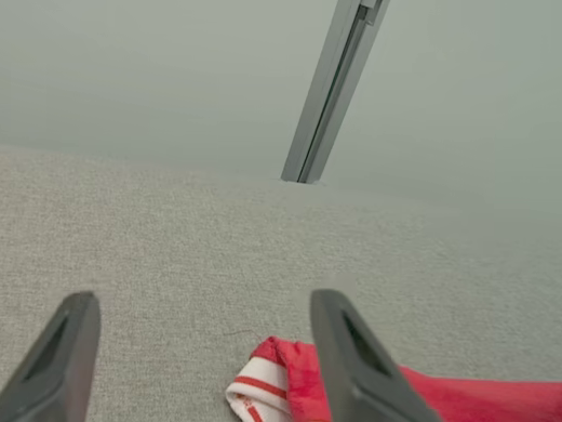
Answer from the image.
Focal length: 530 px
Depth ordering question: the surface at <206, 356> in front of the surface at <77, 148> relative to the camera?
Yes
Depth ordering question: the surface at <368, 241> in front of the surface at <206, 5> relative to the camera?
Yes
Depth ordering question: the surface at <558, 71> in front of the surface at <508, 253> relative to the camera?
No
